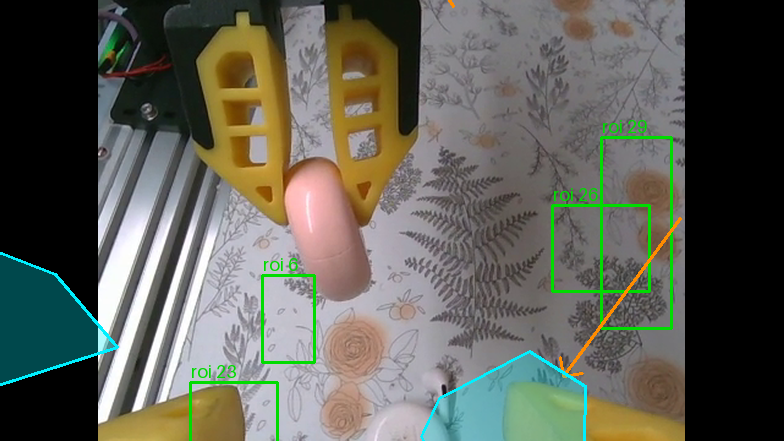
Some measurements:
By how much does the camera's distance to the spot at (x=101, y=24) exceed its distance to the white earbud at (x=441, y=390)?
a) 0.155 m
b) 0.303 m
a
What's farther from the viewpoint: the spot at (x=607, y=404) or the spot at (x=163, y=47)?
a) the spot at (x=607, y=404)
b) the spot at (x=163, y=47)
b
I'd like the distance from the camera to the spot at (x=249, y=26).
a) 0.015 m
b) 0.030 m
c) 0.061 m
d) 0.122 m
d
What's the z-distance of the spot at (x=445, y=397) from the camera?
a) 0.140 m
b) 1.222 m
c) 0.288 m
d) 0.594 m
c
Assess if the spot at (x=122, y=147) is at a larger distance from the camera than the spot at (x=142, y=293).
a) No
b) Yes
b
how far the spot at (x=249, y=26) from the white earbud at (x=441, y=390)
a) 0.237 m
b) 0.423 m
a
